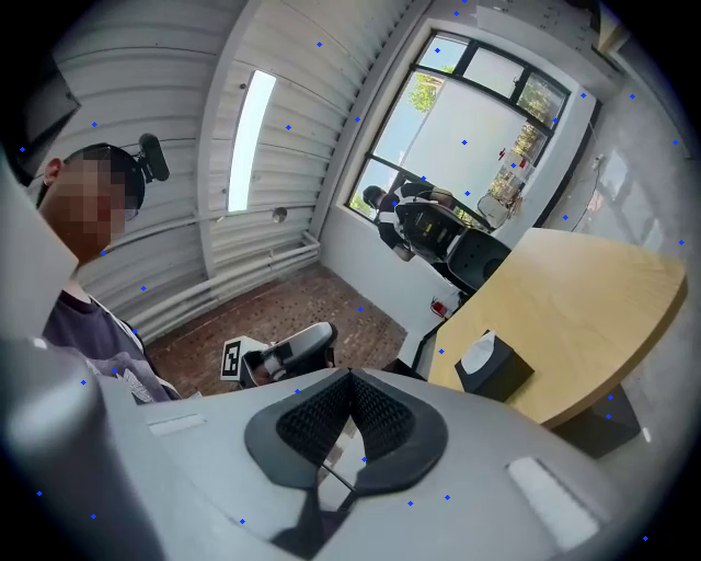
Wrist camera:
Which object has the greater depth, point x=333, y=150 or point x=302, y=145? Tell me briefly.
Farther: point x=333, y=150

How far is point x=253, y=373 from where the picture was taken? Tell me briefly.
It's 20 cm away.

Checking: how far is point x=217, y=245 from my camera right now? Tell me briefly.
162 cm.

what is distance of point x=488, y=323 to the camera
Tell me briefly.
About 41 cm from the camera.

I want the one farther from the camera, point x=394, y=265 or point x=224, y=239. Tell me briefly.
Looks like point x=394, y=265.

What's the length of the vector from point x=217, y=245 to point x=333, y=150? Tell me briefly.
That's roughly 205 cm.

